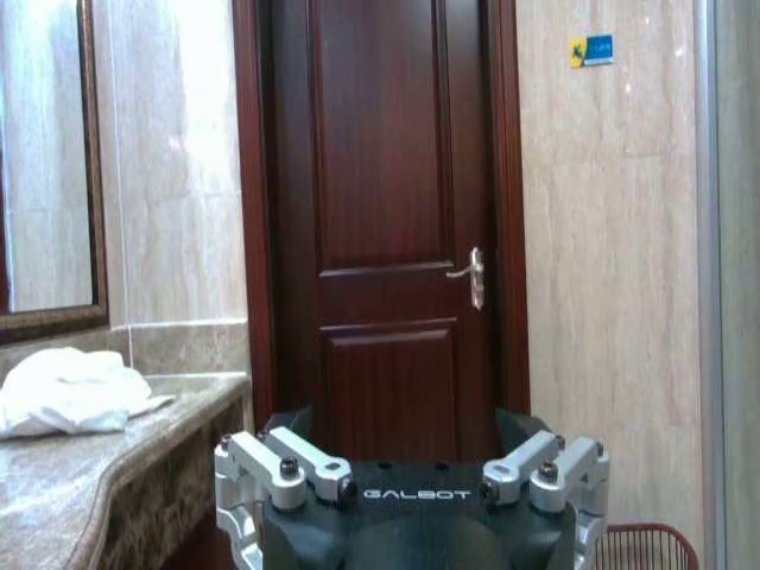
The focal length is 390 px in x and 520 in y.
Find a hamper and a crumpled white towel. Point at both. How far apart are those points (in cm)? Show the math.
Hamper: at (646, 548), depth ≈ 106.4 cm
Crumpled white towel: at (67, 393), depth ≈ 70.6 cm
Offset in the image plane ≈ 136.9 cm
Depth offset = 106.4 - 70.6 = 35.8 cm
Distance = sqrt(offset in the image plane^2 + depth offset^2) = sqrt(136.9^2 + 35.8^2) = 141.5 cm
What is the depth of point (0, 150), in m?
1.105
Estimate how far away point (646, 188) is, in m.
1.101
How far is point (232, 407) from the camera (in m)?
1.025
